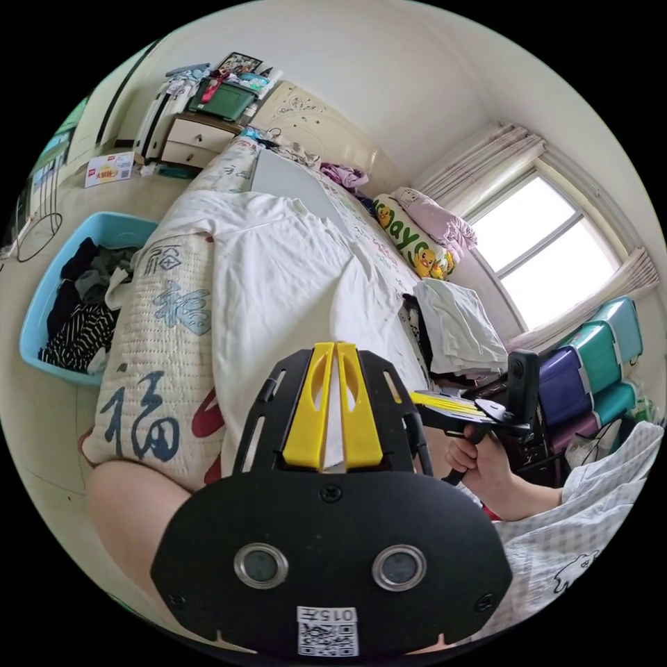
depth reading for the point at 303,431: 7 cm
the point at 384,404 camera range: 8 cm
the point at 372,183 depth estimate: 185 cm
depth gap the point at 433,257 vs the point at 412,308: 56 cm
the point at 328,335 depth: 38 cm
